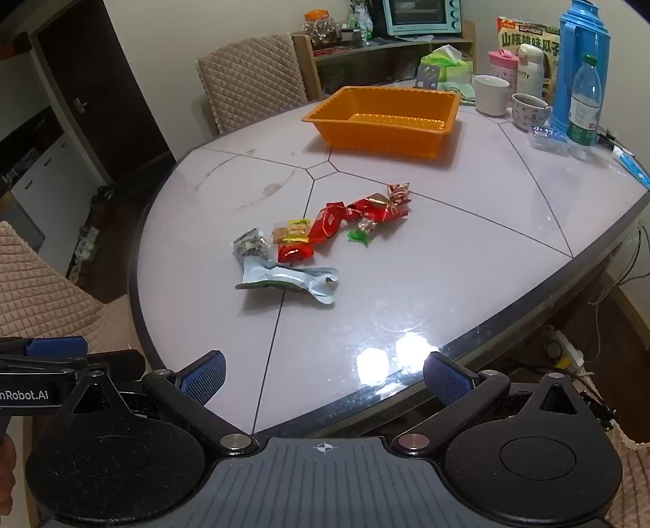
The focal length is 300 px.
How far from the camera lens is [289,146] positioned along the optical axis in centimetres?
60.5

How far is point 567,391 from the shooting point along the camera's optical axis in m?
0.06

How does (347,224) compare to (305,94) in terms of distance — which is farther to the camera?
(305,94)

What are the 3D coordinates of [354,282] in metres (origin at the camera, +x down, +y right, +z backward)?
(0.002, 0.036, -0.359)

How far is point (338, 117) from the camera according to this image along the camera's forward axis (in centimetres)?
60.0

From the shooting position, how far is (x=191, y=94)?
1.24 meters

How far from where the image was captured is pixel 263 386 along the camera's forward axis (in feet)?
0.99

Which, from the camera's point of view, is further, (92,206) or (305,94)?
(92,206)

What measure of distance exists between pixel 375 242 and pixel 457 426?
343mm

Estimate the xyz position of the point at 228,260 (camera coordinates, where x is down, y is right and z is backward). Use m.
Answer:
(-0.029, -0.140, -0.426)

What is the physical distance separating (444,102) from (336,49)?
2.622 ft

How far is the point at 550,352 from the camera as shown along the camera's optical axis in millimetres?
507

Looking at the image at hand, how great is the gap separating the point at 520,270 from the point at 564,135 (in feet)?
1.33

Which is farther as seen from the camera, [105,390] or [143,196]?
[143,196]

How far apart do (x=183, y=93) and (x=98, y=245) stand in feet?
4.94

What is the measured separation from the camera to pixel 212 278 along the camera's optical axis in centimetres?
40.9

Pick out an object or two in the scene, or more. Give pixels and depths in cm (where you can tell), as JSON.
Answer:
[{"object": "pink tumbler", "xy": [502, 66], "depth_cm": 51.8}, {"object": "grey patterned packet", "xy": [251, 247], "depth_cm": 39.4}, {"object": "small green candy", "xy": [361, 233], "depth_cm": 38.8}, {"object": "water bottle", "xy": [584, 101]}, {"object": "blue thermos", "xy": [573, 68]}, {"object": "empty orange tray", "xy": [386, 122]}]

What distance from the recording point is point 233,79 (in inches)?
42.46
